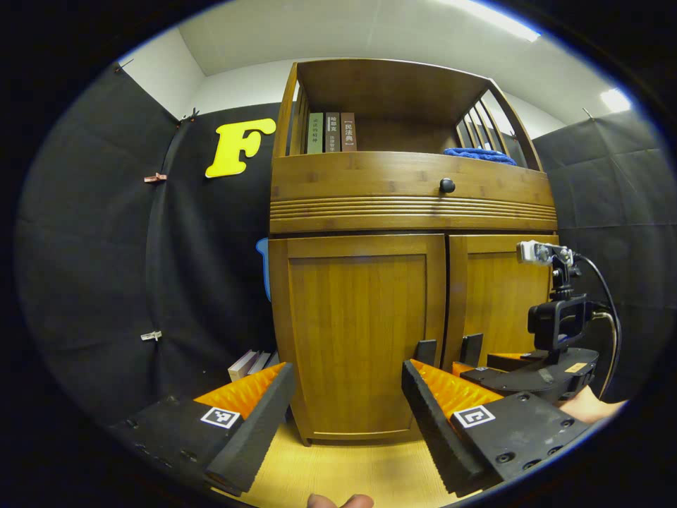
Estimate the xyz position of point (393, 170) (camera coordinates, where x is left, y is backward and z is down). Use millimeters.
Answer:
(-90, -340, -157)

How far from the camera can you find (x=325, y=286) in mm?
348

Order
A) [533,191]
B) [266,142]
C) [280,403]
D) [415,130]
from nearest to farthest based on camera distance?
[280,403] < [533,191] < [415,130] < [266,142]

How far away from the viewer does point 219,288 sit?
0.782 metres

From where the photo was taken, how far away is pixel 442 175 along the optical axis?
0.334 meters

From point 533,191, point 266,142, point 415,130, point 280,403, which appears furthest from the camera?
point 266,142

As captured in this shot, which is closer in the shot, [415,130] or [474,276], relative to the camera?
[474,276]

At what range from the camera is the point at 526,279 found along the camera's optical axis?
0.312m

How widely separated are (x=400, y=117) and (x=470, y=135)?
0.913ft

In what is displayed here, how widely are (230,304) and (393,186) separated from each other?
2.482ft

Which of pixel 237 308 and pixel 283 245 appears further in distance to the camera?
pixel 237 308

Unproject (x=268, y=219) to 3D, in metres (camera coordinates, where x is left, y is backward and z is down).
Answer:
(0.259, -0.795, -0.143)

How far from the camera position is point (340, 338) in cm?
34.7

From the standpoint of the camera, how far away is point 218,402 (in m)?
0.079

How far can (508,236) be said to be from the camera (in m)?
0.317

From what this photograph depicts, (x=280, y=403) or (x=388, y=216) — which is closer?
(x=280, y=403)

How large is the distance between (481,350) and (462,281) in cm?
16.1

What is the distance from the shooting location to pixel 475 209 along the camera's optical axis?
12.88 inches

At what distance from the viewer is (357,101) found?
0.612 metres

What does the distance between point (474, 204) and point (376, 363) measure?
1.164 ft

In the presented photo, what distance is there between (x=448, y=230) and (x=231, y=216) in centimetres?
75.3

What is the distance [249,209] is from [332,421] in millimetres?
803

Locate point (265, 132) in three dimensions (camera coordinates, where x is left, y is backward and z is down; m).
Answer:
(0.320, -0.811, -0.593)
